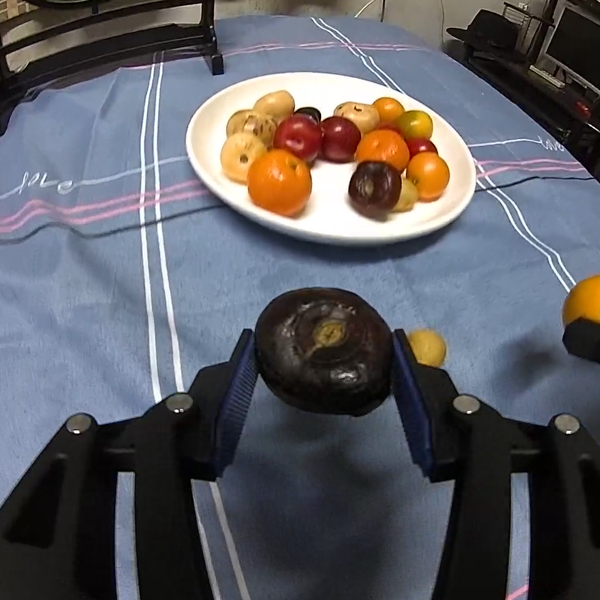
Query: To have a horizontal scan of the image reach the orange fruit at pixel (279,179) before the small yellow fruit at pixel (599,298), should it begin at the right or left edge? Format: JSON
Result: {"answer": "left"}
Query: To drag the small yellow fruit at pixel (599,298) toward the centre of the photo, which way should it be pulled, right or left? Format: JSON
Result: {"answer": "left"}
